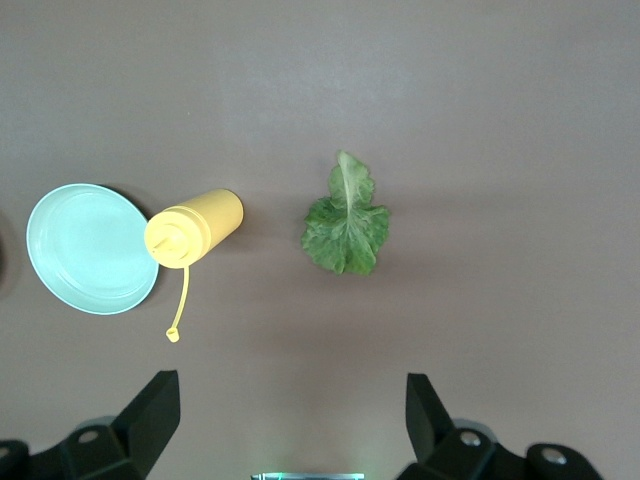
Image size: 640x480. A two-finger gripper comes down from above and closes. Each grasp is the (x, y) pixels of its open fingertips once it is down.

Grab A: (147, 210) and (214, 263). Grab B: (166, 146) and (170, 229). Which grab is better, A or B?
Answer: A

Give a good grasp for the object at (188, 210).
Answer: [[159, 201], [205, 271]]

